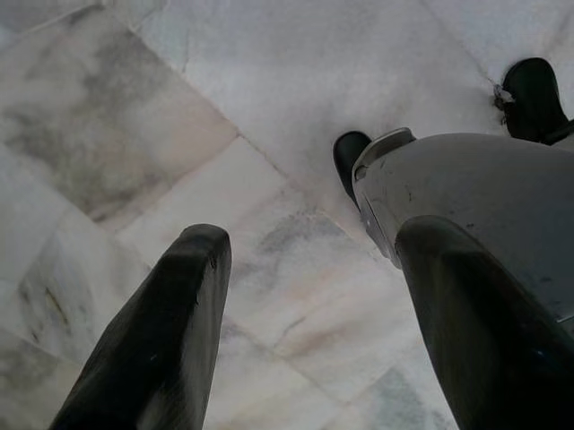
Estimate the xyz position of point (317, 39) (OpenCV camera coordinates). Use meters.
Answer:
(0.043, -0.265, 0.546)

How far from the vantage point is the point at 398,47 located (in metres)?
0.541

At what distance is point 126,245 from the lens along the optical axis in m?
0.667

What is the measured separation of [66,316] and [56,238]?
0.170 metres

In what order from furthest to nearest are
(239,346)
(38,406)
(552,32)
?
(38,406) > (239,346) > (552,32)

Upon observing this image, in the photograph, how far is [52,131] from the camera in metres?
0.619

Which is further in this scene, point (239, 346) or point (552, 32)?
point (239, 346)

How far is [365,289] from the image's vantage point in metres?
0.652

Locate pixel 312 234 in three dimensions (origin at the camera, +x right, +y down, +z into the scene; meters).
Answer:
(0.040, 0.033, 0.632)

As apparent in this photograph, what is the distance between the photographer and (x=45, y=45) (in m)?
0.580

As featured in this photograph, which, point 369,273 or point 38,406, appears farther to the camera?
point 38,406

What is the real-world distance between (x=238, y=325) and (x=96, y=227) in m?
0.318

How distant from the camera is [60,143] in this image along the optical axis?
2.046ft

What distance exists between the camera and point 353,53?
1.796ft

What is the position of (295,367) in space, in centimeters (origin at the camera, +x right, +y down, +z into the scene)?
(1.2, 29.8, 70.9)

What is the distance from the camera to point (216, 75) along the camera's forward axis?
571 mm

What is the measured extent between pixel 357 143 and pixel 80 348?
27.24 inches

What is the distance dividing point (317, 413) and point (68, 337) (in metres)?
0.534

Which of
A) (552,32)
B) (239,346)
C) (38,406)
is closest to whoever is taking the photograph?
(552,32)

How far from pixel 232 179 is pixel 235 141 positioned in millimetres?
63

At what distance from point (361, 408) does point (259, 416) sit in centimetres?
21.1

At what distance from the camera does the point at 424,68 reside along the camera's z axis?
54.5cm

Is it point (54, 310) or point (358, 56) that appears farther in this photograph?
point (54, 310)
